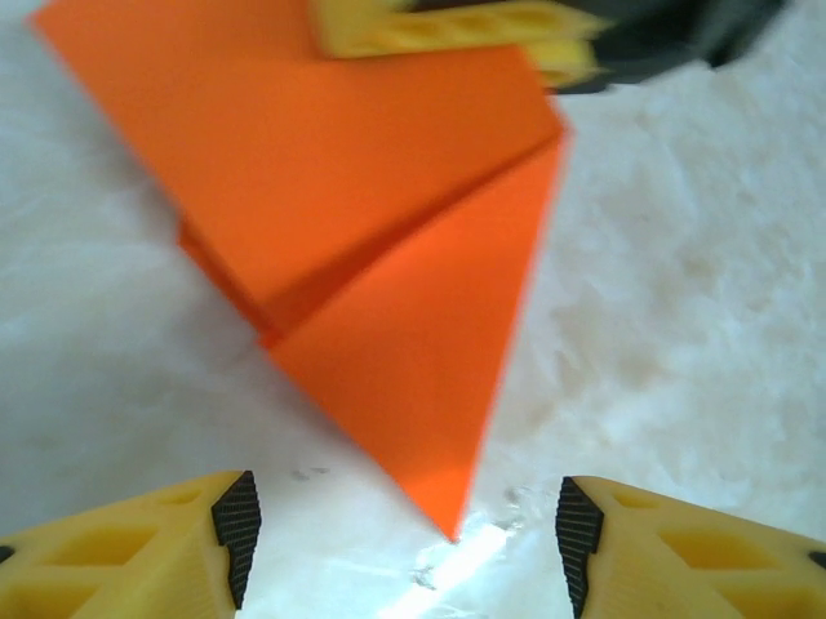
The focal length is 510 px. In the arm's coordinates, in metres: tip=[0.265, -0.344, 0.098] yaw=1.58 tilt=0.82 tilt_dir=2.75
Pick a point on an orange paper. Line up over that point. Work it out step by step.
Orange paper: pixel (363, 199)
Spot straight below the gripper: (311, 481)
Error right in the picture ≈ -0.003 m
Error up in the picture ≈ 0.072 m
Picture right, in the arm's axes = (cos(yaw), sin(yaw)) = (cos(1.58), sin(1.58)) = (-0.009, 1.000)
Picture up, in the arm's axes = (-sin(yaw), cos(yaw)) = (-1.000, -0.009)
Move = error right · picture right + error up · picture up = -0.003 · (-0.009, 1.000) + 0.072 · (-1.000, -0.009) = (-0.072, -0.004) m
Goal = tip + move = (0.265, -0.344) + (-0.072, -0.004) = (0.193, -0.348) m
Distance to move = √((-0.072)² + (-0.004)²) = 0.072 m
Lined up already (within 0.02 m)? 0.072 ≥ 0.02, so no
